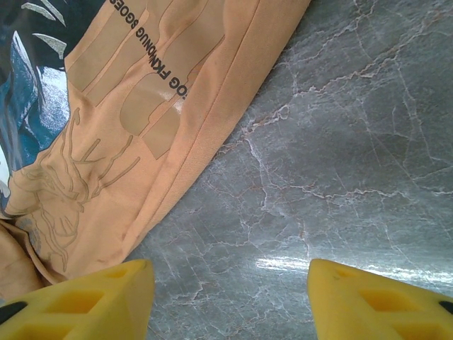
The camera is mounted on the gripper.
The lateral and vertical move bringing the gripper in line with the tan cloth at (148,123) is 5 centimetres to the left and 2 centimetres up.
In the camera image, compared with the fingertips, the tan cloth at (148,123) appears higher.
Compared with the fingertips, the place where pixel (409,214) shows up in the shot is higher.
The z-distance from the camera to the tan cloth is 17 centimetres.
